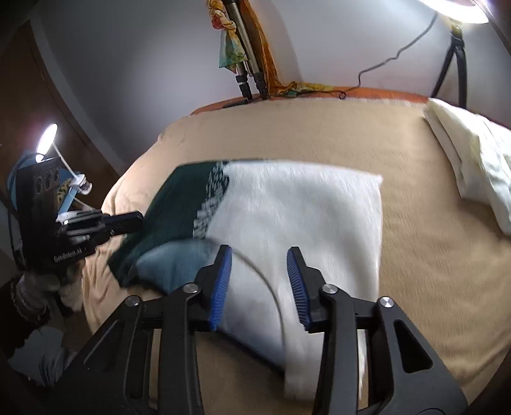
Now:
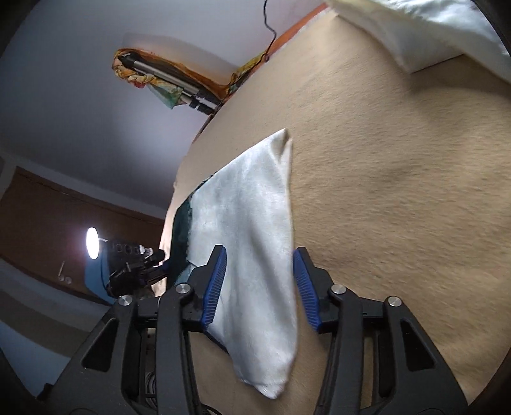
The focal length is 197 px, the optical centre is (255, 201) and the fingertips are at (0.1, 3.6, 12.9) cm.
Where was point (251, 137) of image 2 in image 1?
[324, 155]
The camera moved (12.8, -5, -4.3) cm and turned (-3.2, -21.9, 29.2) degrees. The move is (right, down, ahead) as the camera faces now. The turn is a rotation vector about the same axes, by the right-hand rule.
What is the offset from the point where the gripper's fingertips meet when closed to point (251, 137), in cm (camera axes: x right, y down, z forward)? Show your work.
In image 1: (324, 155)
Lens distortion: small
With the camera's turn undone = (324, 155) rotated by (3.2, 21.9, -29.2) degrees = (380, 76)
Shift in x = 380 - 251 = 129 px
Pixels from centre = 380 - 255 = 125 px
Depth = (focal length × move right - pixels from centre × move ahead) / shift = (197 × 12.8 - 125 × (-4.3)) / 129 = (2521.6 - (-537.5)) / 129 = 3059.1 / 129 = 23.7 cm
Right of the camera ≈ -0.6 cm
Down from the camera ≈ -8.0 cm
From the fingertips = (right, down, depth) - fingertips = (-0.6, -8.0, 23.7) - (0.1, 3.6, 12.9) = (-0.7, -11.6, 10.8) cm
If I closed now, would that point be between the fingertips? no
